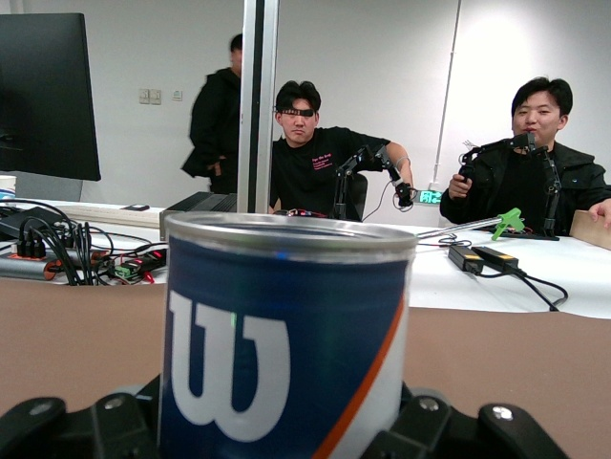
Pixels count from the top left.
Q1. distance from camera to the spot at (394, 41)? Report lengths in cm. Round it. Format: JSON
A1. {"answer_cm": 292}

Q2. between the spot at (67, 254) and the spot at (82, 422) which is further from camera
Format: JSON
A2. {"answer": "spot at (67, 254)"}

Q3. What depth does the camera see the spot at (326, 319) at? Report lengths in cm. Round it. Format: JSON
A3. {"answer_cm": 9}

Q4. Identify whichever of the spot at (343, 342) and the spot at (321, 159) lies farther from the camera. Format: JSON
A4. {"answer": "spot at (321, 159)"}

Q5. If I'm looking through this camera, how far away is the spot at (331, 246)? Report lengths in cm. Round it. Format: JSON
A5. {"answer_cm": 9}

